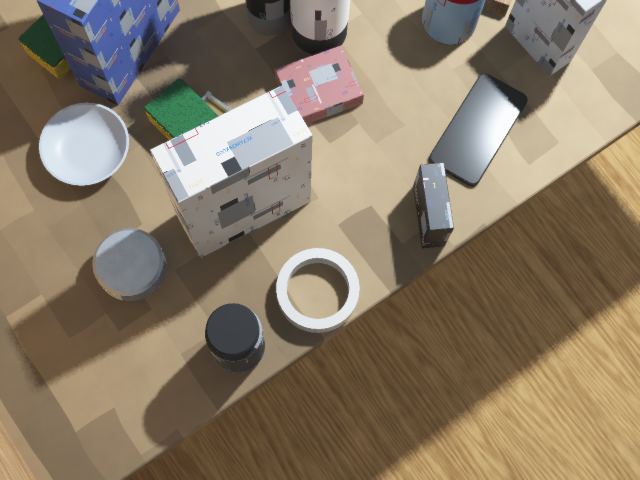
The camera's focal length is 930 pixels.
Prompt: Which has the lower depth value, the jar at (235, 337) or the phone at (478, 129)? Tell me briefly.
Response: The jar is in front.

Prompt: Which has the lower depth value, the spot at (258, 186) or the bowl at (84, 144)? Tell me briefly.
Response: The spot at (258, 186) is in front.

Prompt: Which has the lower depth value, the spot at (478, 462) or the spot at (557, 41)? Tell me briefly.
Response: The spot at (557, 41) is in front.

